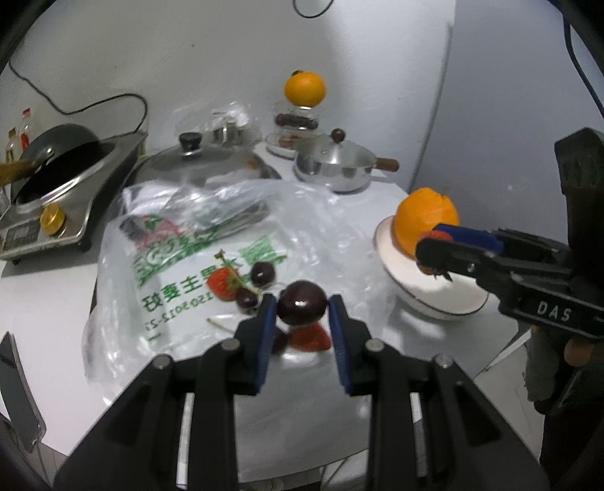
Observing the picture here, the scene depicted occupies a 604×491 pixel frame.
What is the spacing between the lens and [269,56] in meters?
0.464

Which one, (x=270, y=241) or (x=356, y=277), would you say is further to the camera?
(x=270, y=241)

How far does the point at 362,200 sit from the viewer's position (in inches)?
16.64

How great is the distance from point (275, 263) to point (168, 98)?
0.554m

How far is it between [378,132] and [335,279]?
0.681 m

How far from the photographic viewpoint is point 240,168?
356 millimetres

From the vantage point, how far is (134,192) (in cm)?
21.7

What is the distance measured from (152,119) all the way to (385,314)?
2.270 feet

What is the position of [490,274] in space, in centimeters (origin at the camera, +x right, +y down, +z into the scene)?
(9.9, 1.6, 9.0)

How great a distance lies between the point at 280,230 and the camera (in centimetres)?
28.1

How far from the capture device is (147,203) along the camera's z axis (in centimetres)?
22.2

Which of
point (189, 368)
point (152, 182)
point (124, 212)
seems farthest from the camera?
point (152, 182)

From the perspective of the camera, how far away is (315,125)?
20.10 inches

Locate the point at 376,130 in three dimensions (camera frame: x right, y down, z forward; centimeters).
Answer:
(26.5, -39.5, 70.5)

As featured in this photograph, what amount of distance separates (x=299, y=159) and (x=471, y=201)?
0.437 metres

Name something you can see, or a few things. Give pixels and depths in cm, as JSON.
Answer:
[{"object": "round dark cherry", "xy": [301, 303], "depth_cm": 12.0}]

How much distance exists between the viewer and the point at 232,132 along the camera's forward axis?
1.544 ft

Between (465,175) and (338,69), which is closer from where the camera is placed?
(465,175)
